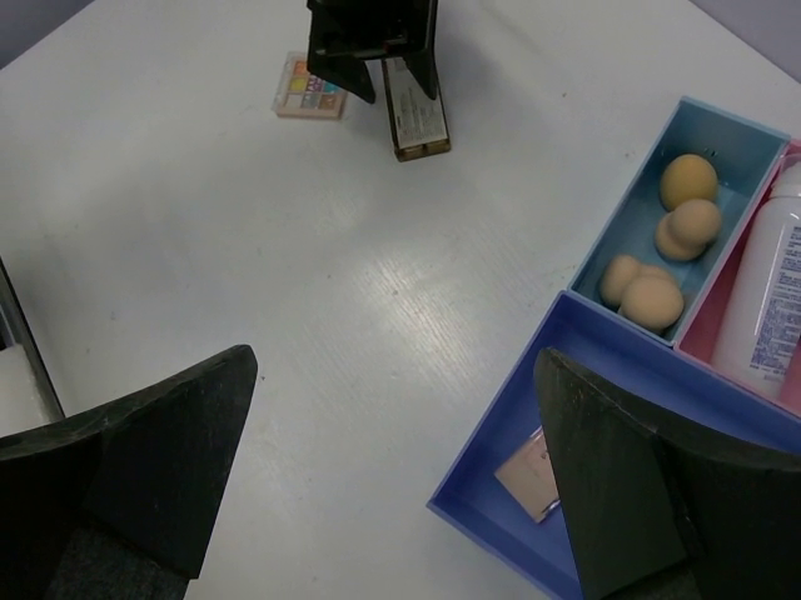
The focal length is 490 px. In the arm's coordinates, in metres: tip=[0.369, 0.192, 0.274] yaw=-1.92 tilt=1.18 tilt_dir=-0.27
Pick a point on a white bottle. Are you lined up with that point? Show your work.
White bottle: at (770, 294)
Where the gripper would land if lowered vertically: (461, 415)
Gap right in the picture ~ 0.203 m
Gap up in the picture ~ 0.069 m
Picture right, in the arm's axes = (cos(yaw), sin(yaw)) = (cos(-1.92), sin(-1.92)) = (-0.342, -0.940)
Picture up, in the arm's axes = (-sin(yaw), cos(yaw)) = (0.940, -0.342)
Move = gap right * picture right + gap up * picture up = 0.203 * (-0.342, -0.940) + 0.069 * (0.940, -0.342) = (-0.005, -0.214) m
Target = tip + move = (0.369, 0.192) + (-0.005, -0.214) = (0.364, -0.022) m
Length of the move = sqrt((-0.005)**2 + (-0.214)**2) = 0.214 m
Lined up (within 0.02 m)? 0.214 >= 0.02, so no
